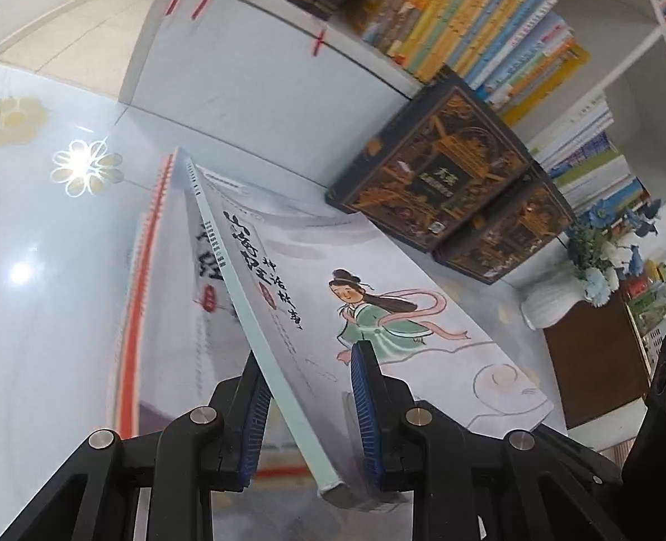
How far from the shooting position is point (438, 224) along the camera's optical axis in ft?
1.622

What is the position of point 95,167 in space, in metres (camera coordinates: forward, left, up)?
(0.257, 0.223, 0.097)

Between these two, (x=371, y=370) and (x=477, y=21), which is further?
(x=477, y=21)

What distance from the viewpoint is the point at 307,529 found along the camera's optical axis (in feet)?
0.682

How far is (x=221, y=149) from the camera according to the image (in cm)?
37.6

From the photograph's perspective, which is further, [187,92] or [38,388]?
[187,92]

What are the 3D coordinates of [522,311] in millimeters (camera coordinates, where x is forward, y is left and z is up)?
(722, -448, -97)

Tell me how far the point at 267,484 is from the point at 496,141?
1.453 ft

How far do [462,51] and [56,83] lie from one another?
1.637 feet

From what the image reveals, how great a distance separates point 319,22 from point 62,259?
1.040 feet

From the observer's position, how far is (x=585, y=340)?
673mm

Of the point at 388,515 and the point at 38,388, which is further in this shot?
the point at 388,515

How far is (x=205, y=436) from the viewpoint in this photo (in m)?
0.070

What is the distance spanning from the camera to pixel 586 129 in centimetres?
43.8

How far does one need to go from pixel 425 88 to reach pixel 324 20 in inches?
5.33

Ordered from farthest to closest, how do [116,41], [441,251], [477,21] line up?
1. [116,41]
2. [441,251]
3. [477,21]

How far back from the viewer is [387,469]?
0.068 m

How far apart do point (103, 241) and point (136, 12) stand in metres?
2.604

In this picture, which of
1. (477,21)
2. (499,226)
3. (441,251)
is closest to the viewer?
(477,21)

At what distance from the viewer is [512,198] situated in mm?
460

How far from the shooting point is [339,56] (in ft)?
1.015

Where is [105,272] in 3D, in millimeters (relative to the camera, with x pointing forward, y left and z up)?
(223, 175, -3)

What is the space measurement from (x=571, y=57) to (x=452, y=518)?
0.571 metres
